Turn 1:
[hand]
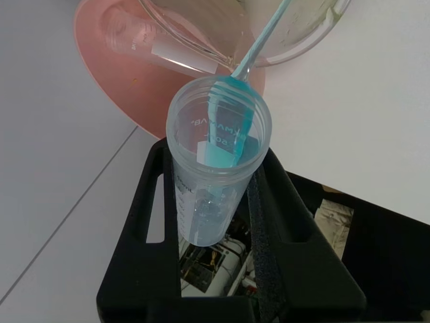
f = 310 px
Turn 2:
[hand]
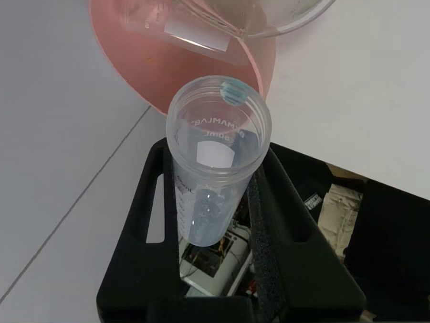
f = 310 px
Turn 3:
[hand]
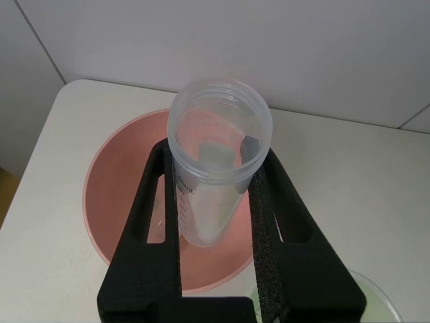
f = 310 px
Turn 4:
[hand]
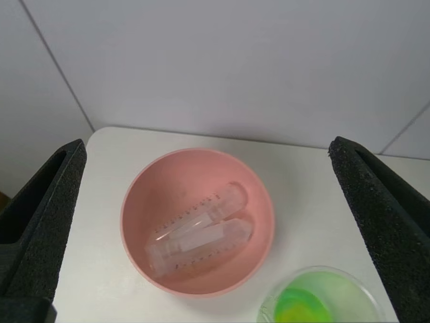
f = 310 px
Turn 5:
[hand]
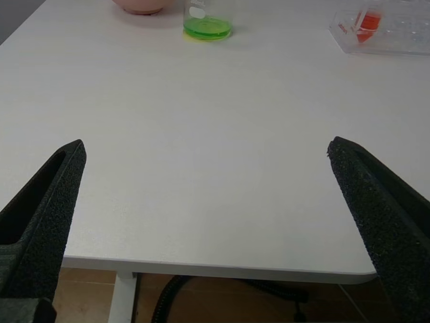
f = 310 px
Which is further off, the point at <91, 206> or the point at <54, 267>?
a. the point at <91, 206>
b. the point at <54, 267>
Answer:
a
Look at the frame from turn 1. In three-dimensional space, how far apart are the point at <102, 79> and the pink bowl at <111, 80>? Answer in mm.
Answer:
9 mm
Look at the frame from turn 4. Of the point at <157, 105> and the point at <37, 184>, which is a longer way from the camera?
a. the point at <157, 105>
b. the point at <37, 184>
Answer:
a
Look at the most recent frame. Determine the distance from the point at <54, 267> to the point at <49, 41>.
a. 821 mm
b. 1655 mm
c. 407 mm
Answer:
c
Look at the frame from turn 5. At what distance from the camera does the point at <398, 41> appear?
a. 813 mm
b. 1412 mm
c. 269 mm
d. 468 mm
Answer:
d
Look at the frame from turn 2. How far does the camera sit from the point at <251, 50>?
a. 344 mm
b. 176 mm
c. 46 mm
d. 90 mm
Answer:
b
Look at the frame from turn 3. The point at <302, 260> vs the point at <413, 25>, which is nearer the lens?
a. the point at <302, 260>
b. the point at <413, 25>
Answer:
a
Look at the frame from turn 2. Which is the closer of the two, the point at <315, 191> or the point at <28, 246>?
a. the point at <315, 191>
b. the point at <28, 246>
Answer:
b
